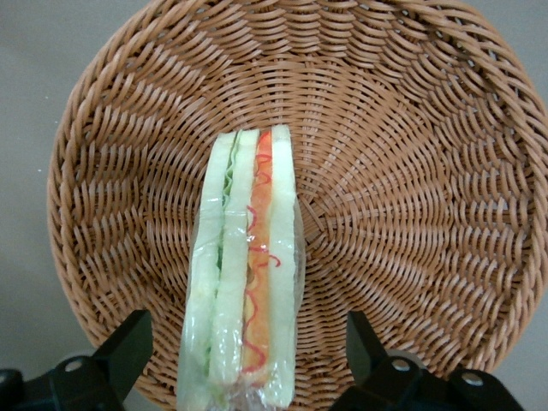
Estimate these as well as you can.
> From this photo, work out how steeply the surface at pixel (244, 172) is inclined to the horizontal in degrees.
44
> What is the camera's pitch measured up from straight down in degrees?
12
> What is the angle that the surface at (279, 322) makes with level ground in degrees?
41
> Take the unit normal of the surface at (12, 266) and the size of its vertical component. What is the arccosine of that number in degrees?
0
